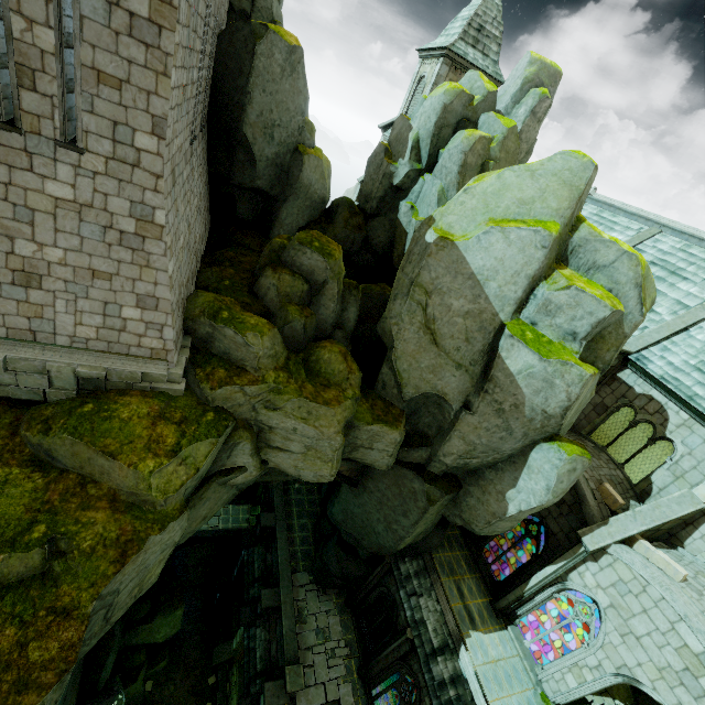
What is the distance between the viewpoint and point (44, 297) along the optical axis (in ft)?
26.6

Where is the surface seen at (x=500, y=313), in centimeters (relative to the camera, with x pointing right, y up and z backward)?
(469, 124, -1116)

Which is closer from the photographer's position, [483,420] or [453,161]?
[483,420]

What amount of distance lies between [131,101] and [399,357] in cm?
956

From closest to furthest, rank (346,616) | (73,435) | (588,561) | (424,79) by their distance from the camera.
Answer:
(73,435)
(588,561)
(346,616)
(424,79)

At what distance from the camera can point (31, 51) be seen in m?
6.13

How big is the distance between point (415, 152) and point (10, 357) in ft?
58.8

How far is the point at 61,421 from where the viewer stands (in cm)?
824

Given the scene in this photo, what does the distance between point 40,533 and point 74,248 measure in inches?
232

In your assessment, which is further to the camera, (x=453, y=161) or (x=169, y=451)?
(x=453, y=161)

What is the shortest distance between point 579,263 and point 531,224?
6.98ft

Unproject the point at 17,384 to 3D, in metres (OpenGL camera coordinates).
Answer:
(-8.18, -0.79, -8.60)

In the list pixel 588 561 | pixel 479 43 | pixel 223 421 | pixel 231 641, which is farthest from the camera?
pixel 479 43

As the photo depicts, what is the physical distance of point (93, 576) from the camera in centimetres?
670

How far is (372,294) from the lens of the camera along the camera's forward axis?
17000 millimetres

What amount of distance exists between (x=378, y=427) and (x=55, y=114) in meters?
11.2

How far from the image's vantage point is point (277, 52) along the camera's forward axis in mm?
13852

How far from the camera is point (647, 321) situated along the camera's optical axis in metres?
17.2

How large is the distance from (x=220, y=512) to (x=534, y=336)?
94.4ft

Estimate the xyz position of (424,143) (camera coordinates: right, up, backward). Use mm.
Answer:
(3611, 10447, -17641)

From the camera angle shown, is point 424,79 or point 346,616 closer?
point 346,616

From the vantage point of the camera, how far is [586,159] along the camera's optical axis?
10.5 m

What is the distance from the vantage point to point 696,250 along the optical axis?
60.0 feet
